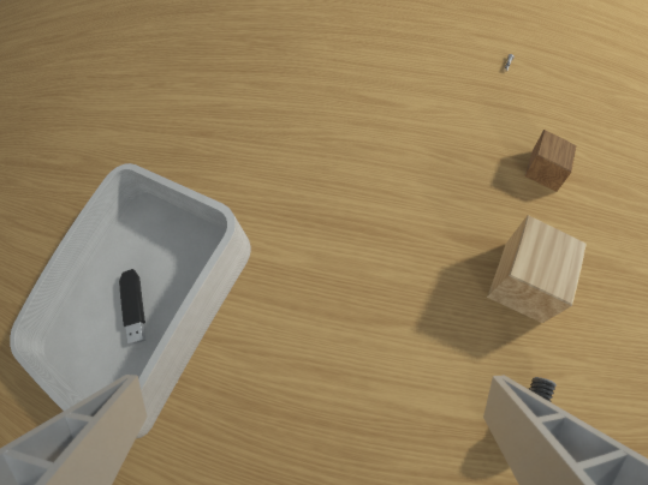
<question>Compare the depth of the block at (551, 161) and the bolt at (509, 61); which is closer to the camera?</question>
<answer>the block</answer>
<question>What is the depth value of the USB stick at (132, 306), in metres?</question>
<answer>approximately 0.235 m</answer>
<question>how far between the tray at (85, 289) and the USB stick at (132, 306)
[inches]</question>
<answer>approximately 2.1 in</answer>
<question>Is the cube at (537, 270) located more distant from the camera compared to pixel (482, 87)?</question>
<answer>no</answer>
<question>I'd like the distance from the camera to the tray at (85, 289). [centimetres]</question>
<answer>approximately 25.1 cm</answer>
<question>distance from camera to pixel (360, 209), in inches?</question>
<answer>approximately 10.3 in</answer>
